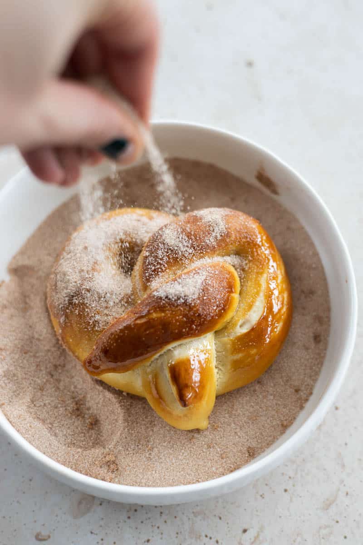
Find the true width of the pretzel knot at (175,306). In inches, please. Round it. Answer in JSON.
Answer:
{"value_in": 4}
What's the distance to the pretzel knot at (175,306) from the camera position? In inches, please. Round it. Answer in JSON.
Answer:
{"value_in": 12}
